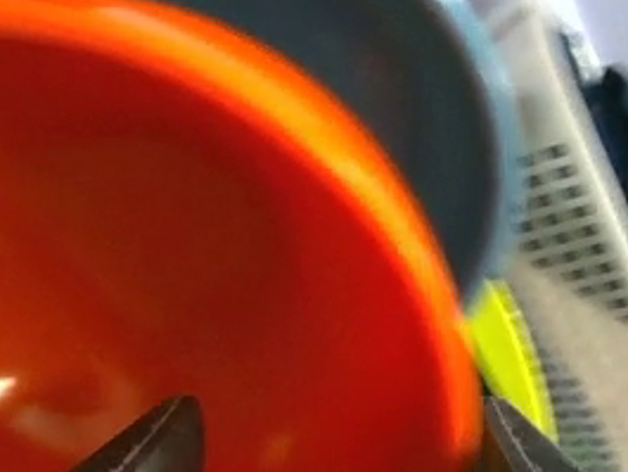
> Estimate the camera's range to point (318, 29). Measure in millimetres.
179 millimetres
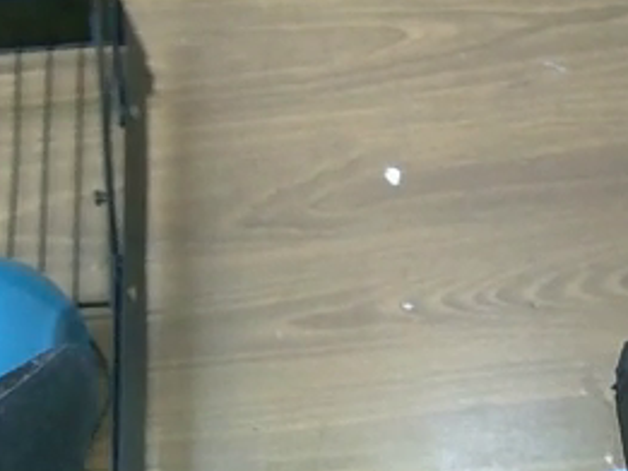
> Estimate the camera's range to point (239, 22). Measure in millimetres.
562 millimetres
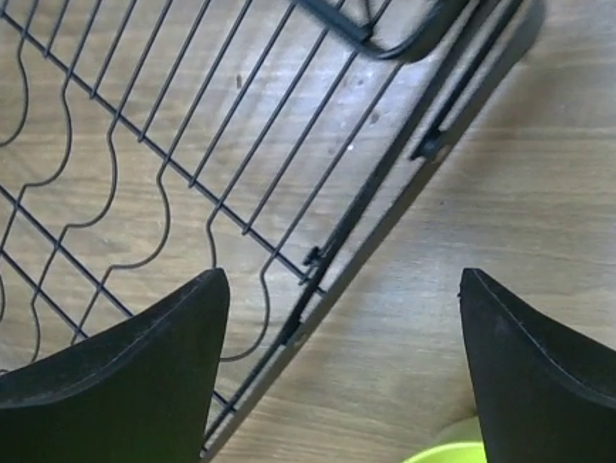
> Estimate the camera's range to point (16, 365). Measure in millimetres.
412 millimetres
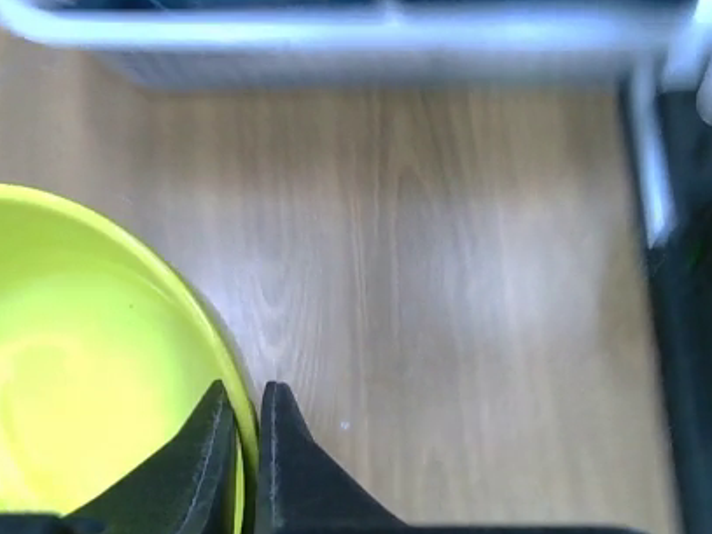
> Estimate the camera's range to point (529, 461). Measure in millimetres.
345 millimetres
